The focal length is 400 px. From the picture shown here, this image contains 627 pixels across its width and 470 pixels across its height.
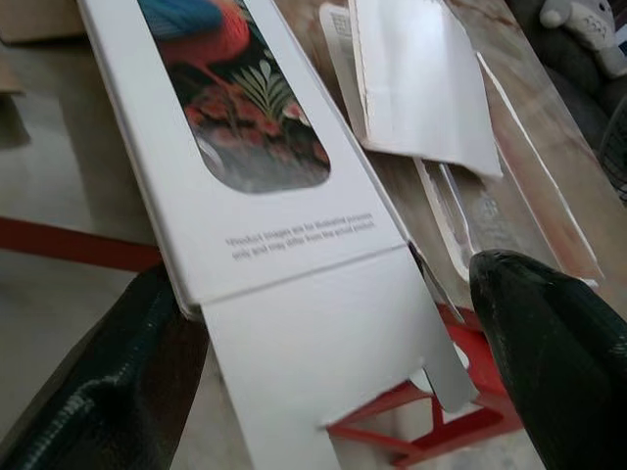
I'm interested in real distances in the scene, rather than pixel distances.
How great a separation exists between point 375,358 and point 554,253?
0.172 meters

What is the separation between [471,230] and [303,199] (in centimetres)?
11.3

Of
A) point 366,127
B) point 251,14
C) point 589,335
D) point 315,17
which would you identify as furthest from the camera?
point 315,17

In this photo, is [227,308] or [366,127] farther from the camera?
[366,127]

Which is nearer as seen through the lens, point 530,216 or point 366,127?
point 366,127

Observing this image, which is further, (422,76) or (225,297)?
(422,76)

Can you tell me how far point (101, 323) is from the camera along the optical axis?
66mm

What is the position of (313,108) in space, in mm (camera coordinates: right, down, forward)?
(-1, -36, 114)

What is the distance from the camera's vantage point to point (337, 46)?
0.171 metres

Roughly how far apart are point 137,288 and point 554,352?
0.074 meters

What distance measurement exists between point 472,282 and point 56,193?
4.28 inches

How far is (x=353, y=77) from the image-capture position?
0.532 feet

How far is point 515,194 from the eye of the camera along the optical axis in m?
0.224

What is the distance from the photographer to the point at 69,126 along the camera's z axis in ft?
0.376

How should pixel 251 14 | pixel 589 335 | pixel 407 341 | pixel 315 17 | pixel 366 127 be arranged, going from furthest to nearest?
pixel 315 17 → pixel 366 127 → pixel 251 14 → pixel 407 341 → pixel 589 335

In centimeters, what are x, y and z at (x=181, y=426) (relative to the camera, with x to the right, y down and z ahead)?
(-2.6, 3.7, 7.7)

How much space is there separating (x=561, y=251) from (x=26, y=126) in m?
0.238

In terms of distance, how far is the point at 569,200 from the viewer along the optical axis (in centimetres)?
25.7

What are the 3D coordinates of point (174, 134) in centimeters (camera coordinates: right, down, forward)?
(-3.1, -2.2, 8.7)

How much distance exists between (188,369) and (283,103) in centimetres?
7.2

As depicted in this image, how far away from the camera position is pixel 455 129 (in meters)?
0.181

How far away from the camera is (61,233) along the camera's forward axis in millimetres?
101

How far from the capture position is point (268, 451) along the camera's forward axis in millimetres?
65
